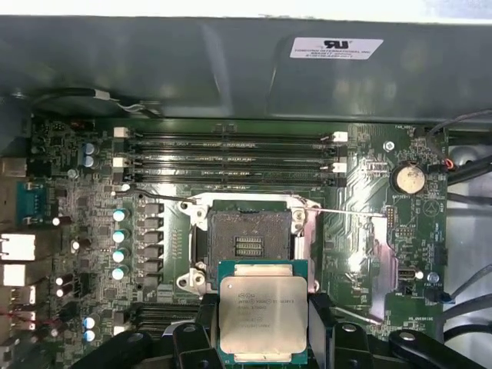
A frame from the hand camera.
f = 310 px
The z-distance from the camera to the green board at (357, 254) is 22.0 cm.
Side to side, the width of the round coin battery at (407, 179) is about 2.3 cm.
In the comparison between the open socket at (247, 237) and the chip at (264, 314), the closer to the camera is the chip.
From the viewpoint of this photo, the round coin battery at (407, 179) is 21.3 cm away.
